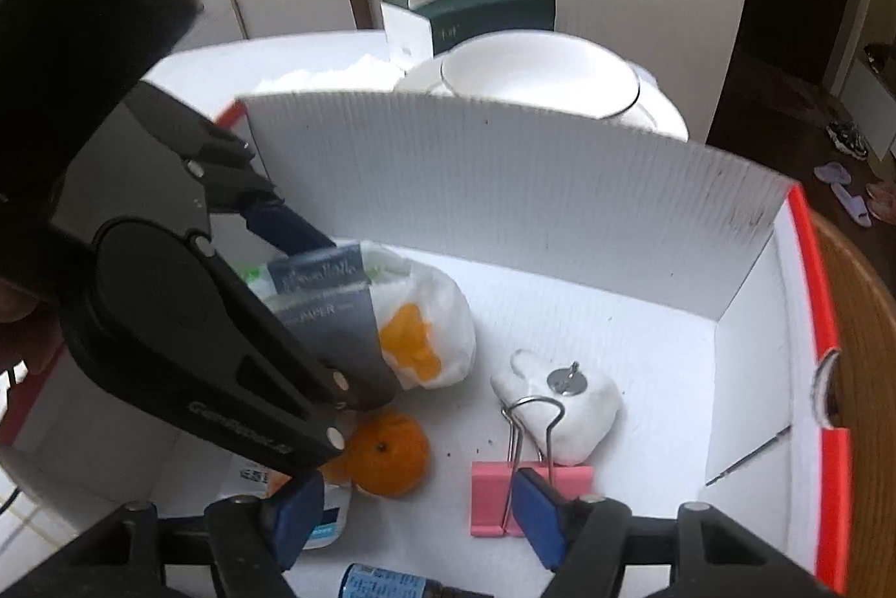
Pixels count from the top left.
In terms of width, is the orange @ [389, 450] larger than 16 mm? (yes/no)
yes
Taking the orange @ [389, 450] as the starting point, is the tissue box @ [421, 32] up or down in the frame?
up
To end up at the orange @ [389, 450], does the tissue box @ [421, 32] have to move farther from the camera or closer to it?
closer
